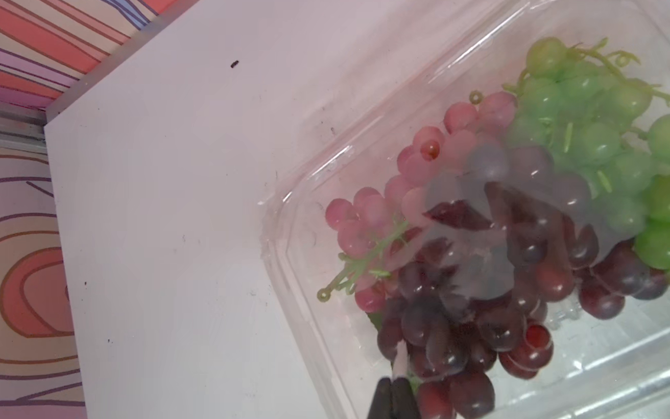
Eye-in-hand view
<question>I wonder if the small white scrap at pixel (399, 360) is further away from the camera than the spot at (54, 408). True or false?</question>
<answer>False</answer>
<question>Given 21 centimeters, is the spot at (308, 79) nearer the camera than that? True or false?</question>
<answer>False</answer>
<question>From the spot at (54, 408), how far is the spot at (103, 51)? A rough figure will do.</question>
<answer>0.36 meters</answer>
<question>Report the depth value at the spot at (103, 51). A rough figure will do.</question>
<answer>0.40 meters</answer>
